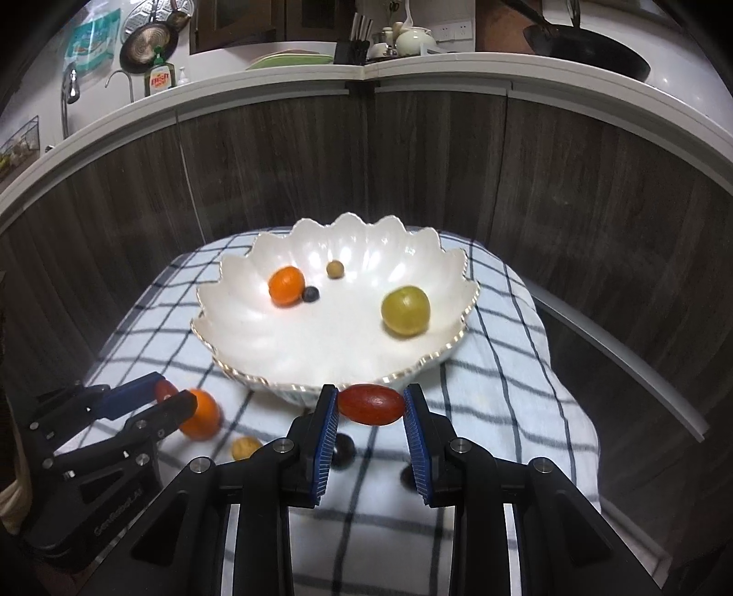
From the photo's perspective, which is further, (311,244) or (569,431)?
(311,244)

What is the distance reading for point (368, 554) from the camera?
0.14m

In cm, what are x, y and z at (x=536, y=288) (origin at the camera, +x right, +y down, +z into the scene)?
(29.3, -4.8, 43.8)

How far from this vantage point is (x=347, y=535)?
0.15m

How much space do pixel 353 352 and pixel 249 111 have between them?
20.78 inches

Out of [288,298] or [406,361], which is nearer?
[406,361]

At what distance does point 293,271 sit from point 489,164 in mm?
370

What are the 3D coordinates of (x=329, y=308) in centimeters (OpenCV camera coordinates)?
(-4.7, -0.8, 32.1)

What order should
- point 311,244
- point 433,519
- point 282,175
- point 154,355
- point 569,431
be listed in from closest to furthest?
point 433,519, point 569,431, point 154,355, point 311,244, point 282,175

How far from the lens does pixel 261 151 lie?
1.630 feet

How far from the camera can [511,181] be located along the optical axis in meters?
0.39

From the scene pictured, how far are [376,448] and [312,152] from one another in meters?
0.62

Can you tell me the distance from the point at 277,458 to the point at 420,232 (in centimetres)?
31.6

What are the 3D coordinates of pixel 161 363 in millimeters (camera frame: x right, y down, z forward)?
(-243, 57, 260)

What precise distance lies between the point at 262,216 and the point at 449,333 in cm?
53.0

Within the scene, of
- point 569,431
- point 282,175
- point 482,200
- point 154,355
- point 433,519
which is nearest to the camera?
point 433,519

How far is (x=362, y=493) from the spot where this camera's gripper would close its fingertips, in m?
0.10

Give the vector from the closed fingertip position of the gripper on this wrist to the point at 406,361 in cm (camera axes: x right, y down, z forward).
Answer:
(3.1, 0.5, 12.1)

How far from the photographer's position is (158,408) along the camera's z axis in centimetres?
11.7

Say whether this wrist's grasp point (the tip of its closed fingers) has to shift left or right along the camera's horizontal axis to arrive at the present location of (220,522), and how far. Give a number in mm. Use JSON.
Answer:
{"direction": "left", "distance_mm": 42}

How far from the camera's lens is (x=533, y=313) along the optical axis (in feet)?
0.98

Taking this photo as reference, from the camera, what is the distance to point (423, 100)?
1.414 feet

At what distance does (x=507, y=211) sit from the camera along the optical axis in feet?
1.38

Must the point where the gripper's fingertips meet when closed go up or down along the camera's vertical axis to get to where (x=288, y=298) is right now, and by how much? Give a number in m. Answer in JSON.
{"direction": "up", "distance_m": 0.056}

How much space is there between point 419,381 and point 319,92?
0.62 m

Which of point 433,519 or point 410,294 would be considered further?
point 410,294

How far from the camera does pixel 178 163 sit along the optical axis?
398mm
